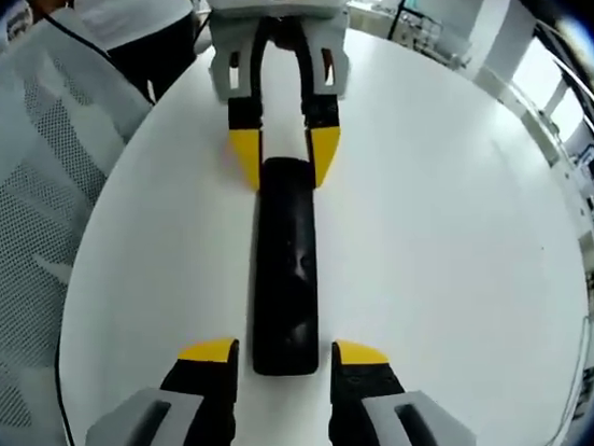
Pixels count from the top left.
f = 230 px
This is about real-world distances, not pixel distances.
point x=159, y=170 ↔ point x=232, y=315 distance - 144 millimeters
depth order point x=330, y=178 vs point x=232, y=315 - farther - point x=330, y=178
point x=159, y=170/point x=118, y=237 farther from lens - point x=159, y=170
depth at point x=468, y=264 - 174 millimeters
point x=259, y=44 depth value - 120 millimeters
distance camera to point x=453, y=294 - 158 millimeters
